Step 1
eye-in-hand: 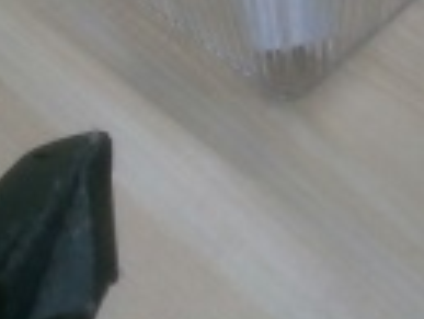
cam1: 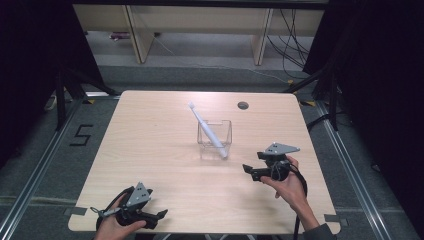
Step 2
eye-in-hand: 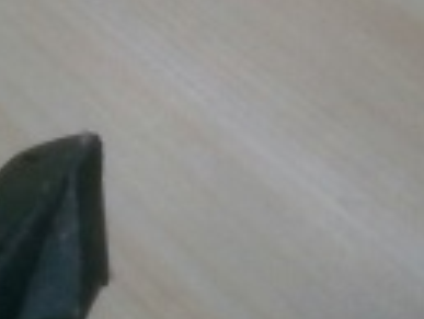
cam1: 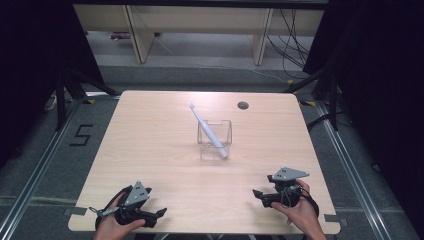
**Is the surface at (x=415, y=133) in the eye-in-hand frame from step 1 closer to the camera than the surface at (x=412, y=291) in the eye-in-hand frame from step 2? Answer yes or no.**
no

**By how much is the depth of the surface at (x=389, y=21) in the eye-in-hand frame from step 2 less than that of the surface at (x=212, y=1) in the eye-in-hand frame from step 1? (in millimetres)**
35

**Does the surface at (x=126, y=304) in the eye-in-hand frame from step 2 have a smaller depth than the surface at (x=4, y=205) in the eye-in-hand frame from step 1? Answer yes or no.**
no

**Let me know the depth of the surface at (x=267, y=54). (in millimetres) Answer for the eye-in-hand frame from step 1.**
203

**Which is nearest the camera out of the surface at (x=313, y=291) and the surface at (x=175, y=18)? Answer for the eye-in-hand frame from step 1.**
surface at (x=313, y=291)

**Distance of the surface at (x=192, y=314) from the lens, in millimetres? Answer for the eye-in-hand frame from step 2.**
144

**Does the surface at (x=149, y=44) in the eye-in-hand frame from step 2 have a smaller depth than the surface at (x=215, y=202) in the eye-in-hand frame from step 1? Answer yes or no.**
yes

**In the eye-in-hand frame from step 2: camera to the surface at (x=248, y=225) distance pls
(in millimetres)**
151

